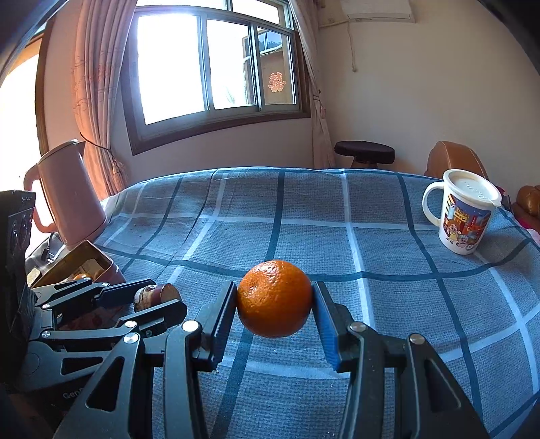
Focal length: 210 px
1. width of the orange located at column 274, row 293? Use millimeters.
41 millimeters
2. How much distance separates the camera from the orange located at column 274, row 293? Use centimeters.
10.2 centimeters
